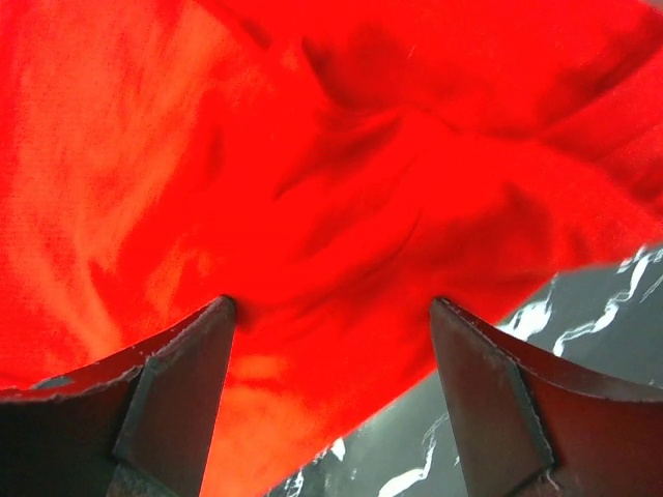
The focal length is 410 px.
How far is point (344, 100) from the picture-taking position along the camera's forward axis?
0.132 m

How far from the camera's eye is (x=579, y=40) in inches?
4.78

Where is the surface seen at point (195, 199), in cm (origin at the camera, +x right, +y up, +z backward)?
(-4.9, 1.9, -14.0)

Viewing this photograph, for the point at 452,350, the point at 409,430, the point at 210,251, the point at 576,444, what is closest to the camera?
the point at 576,444

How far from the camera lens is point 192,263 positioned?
147mm

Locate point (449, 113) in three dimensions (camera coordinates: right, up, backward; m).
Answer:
(0.037, 0.046, -0.133)

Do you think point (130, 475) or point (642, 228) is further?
point (642, 228)

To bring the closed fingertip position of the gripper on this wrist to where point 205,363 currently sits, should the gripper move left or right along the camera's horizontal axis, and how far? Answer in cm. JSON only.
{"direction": "left", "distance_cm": 3.6}

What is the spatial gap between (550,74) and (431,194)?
0.167ft

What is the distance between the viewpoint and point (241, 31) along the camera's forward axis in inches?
4.94

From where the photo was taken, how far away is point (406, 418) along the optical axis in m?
0.171

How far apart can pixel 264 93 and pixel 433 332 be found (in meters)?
0.100

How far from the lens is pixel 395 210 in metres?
0.140

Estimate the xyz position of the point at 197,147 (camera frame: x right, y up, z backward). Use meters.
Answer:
(-0.046, 0.035, -0.134)

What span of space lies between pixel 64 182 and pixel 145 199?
0.030 meters

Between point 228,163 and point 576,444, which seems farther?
point 228,163

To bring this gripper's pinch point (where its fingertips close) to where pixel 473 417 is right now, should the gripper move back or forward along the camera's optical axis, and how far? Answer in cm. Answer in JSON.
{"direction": "back", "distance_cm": 4.4}

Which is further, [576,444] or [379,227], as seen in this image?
[379,227]

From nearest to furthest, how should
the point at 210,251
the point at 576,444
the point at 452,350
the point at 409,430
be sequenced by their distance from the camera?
the point at 576,444, the point at 452,350, the point at 210,251, the point at 409,430

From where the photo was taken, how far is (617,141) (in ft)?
0.422

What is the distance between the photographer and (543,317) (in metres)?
0.153

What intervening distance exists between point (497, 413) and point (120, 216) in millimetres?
132

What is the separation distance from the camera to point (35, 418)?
5.1 cm

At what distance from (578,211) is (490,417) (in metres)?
0.079

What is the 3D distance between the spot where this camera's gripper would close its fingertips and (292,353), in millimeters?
25

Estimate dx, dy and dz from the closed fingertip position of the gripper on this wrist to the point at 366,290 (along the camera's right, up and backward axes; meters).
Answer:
(0.013, 0.006, 0.000)
